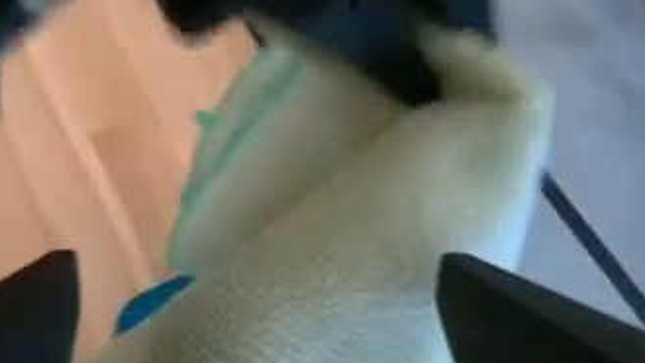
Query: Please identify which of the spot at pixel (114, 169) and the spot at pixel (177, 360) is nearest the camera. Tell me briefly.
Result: Closer: the spot at pixel (177, 360)
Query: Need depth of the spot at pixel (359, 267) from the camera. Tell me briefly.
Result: 0.118 meters or so.
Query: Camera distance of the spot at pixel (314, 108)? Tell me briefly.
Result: Maybe 0.150 meters.
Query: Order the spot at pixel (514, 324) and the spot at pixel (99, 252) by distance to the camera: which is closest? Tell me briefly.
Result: The spot at pixel (514, 324), by the look of it.
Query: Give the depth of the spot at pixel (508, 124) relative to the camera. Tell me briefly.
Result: It's 0.130 meters away.
